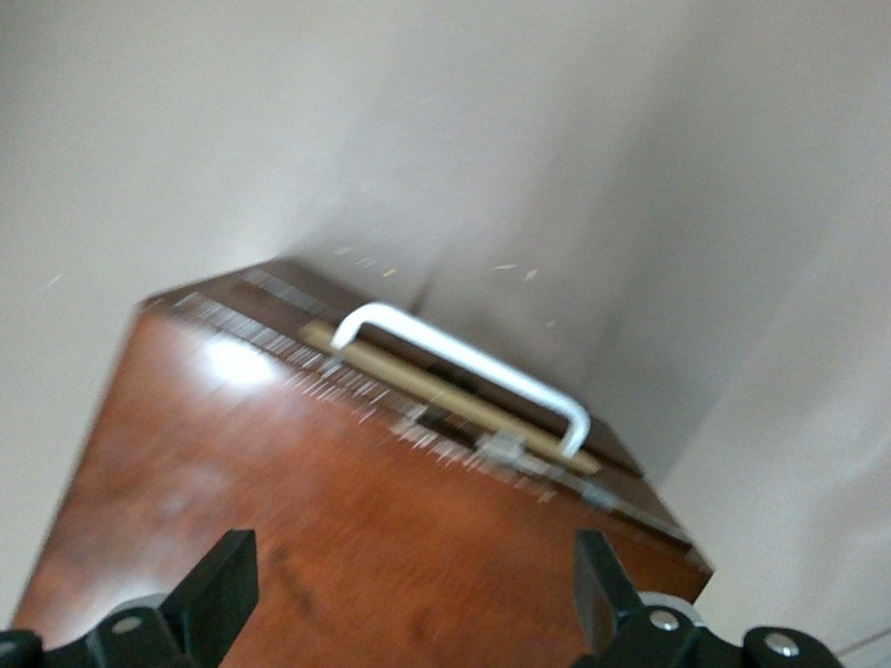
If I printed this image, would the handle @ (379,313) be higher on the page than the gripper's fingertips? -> yes
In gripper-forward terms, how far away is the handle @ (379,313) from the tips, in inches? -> roughly 6.2 inches
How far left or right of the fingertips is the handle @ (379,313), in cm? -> left 3.1 centimetres
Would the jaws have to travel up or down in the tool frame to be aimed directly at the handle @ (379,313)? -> up
